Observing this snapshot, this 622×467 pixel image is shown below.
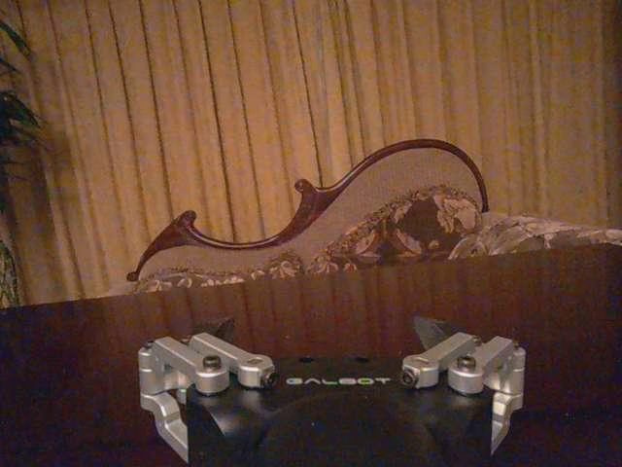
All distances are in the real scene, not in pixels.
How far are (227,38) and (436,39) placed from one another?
119.3 cm

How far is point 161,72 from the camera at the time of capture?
222.7 centimetres

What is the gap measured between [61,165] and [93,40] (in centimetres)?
77.5

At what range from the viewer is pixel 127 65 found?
2236 millimetres

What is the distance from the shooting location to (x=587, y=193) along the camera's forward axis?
7.197 ft

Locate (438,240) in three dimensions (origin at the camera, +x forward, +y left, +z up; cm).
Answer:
(142.9, -49.7, -1.5)

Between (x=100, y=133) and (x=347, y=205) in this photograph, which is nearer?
(x=347, y=205)

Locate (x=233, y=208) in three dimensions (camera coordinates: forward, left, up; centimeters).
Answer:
(233.8, 44.8, 17.2)

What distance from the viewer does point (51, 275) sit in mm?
2461

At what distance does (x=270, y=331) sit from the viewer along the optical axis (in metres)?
0.394

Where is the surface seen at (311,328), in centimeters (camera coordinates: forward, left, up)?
(39.1, -0.5, -9.4)

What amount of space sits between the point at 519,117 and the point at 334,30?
3.824ft

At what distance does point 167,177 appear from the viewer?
7.660ft

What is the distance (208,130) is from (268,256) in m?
0.982

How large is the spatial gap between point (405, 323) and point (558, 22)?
247.9 cm

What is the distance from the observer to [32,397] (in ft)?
1.056

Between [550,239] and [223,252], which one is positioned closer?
[550,239]

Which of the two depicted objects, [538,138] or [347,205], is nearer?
[347,205]

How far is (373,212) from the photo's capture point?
1.511 meters

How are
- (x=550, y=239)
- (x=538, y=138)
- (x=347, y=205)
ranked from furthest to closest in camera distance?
(x=538, y=138) > (x=347, y=205) > (x=550, y=239)

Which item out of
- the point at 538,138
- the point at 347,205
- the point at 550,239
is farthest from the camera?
the point at 538,138

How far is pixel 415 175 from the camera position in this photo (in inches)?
65.05

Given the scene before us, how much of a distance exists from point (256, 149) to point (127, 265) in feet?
3.654
